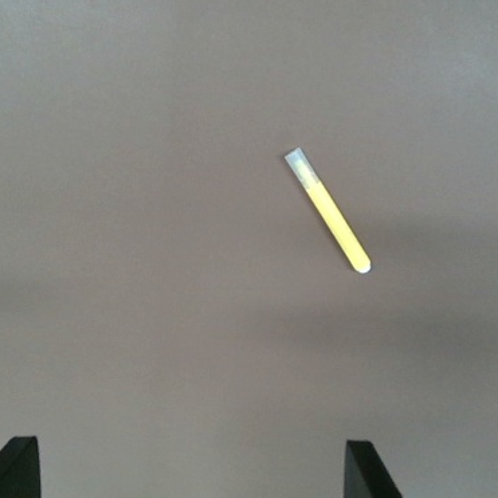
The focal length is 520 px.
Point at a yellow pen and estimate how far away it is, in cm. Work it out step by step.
Position in the image: (329, 212)
Edge pixels: (291, 150), (366, 271)
Apparent span = √((366 - 291)² + (271 - 150)²) = 142 px
True span ≈ 13.4 cm
Distance = focal length · true span / apparent span = 520 · 13.4 / 142 = 49.1 cm
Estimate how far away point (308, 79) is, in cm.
44.1
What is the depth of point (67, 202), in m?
0.470
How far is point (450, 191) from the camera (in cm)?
47.3
